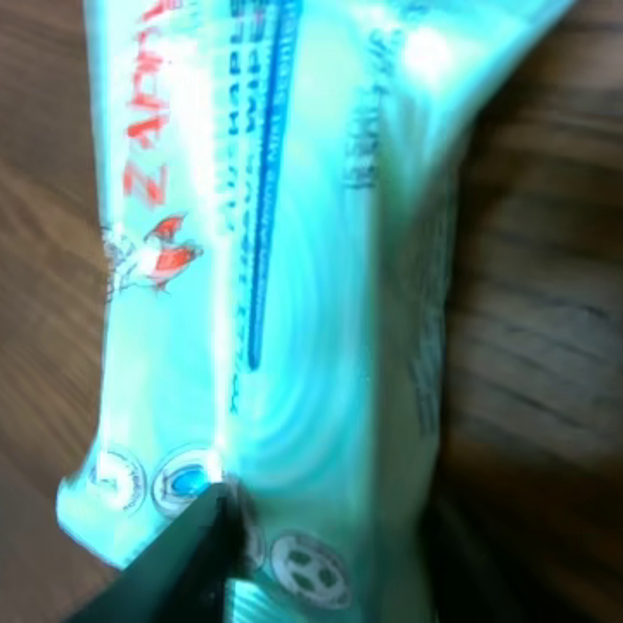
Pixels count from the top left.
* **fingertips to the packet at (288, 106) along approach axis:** 1.2 cm
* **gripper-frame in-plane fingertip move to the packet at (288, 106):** 0.6 cm to the left, 6.4 cm up
